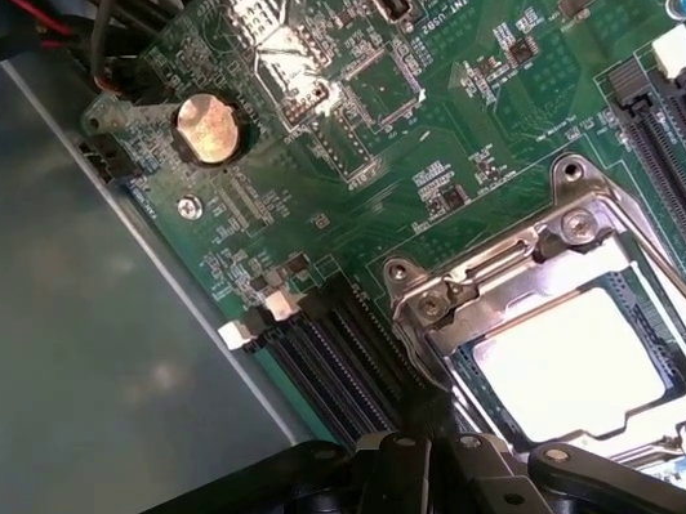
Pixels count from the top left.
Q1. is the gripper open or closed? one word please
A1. closed

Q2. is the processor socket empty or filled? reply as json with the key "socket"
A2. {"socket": "filled"}

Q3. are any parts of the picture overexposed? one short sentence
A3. yes, the top of the processor is blown out to plain white.

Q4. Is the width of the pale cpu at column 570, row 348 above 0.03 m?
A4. yes

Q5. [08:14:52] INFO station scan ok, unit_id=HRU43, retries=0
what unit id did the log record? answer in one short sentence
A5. the log recorded the unit id HRU43.

